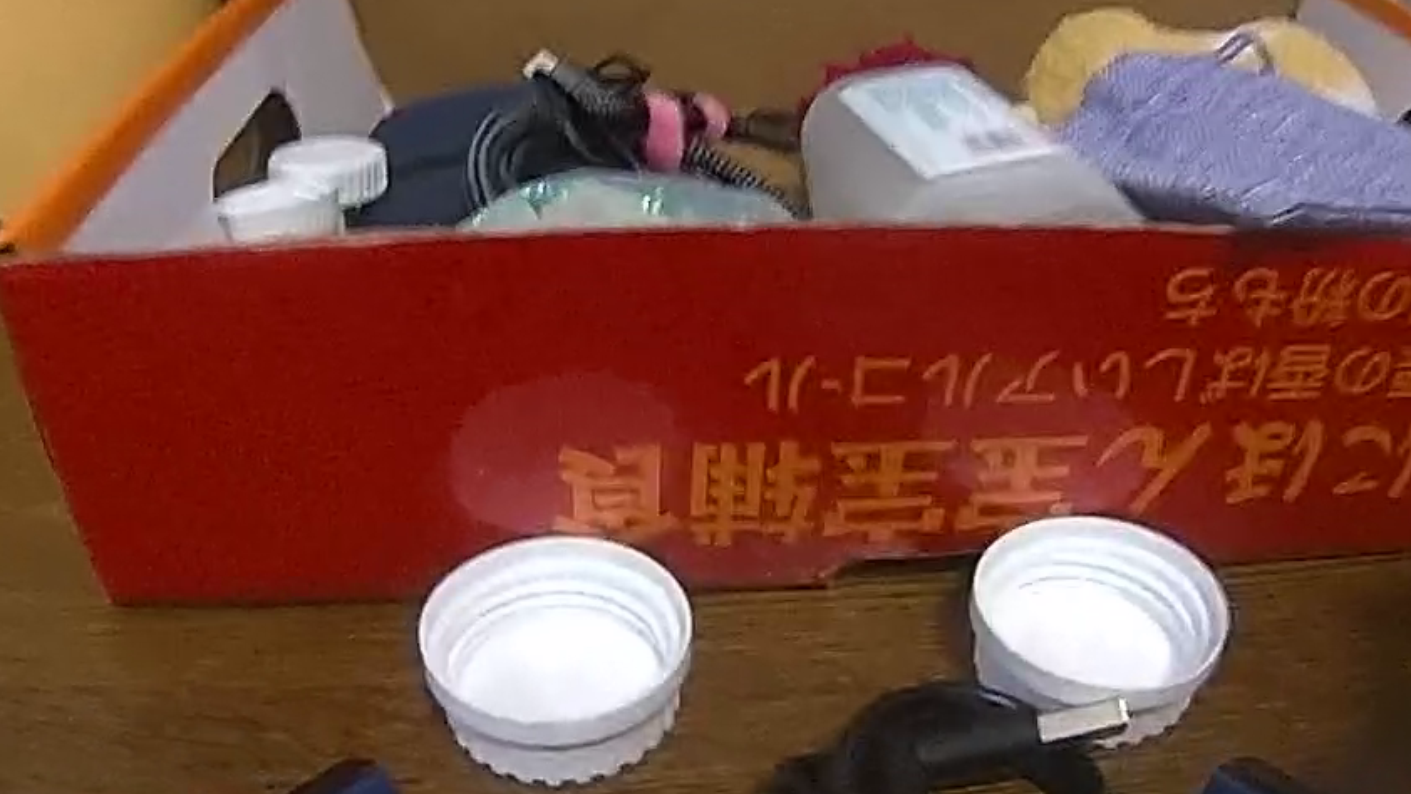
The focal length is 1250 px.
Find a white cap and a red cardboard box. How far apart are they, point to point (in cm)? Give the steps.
White cap: pixel (1085, 610), depth ≈ 19.3 cm
Red cardboard box: pixel (759, 406), depth ≈ 18.6 cm
Difference across the image ≈ 6.0 cm
Depth difference = 19.3 - 18.6 = 0.7 cm
Distance = sqrt(difference across the image^2 + depth difference^2) = sqrt(6.0^2 + 0.7^2) = 6.0 cm
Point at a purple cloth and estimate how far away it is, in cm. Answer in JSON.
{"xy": [1188, 133], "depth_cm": 26.3}
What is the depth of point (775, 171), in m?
0.31
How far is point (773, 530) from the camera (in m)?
0.20
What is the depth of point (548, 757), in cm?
17.2
